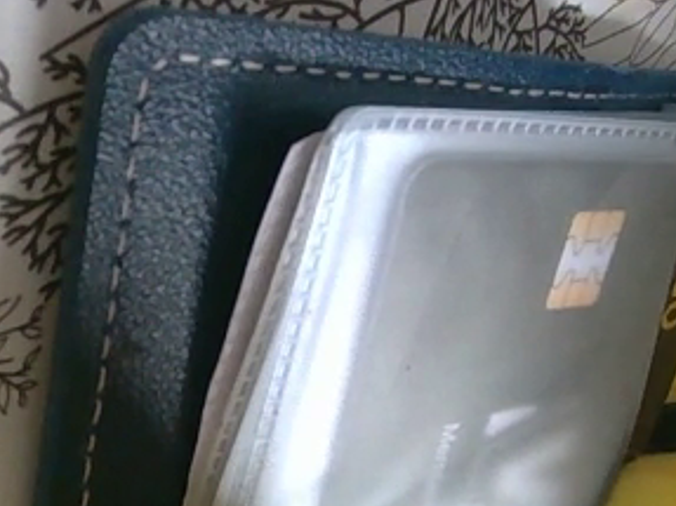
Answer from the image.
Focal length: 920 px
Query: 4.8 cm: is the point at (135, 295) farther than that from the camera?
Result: yep
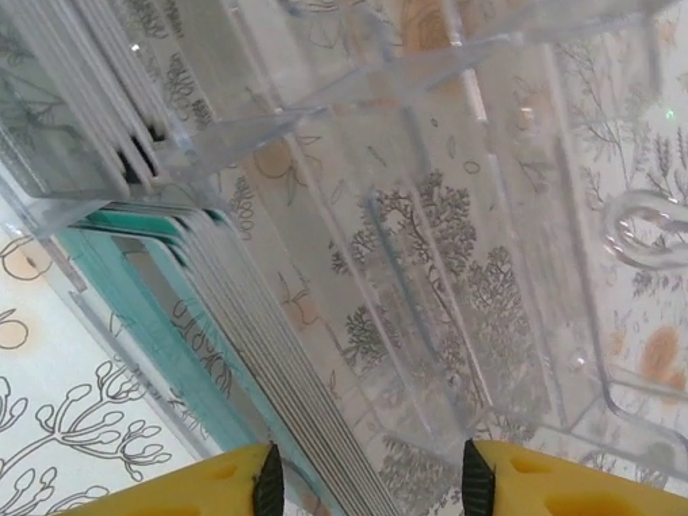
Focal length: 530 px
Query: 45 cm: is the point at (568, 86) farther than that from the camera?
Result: nope
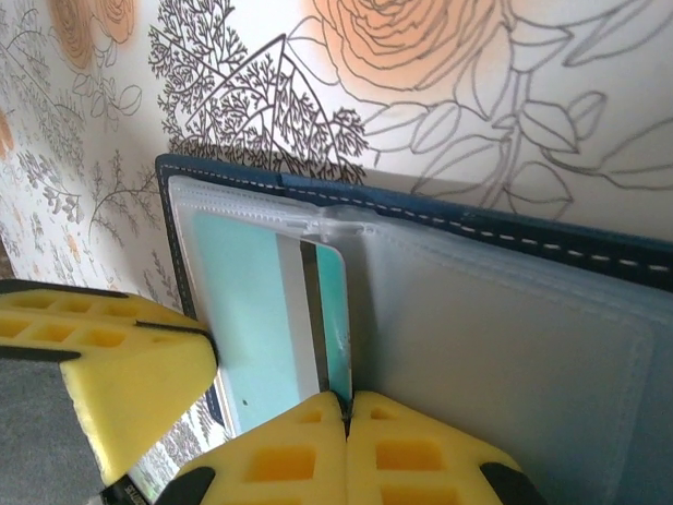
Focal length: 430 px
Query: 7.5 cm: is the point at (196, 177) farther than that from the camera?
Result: yep
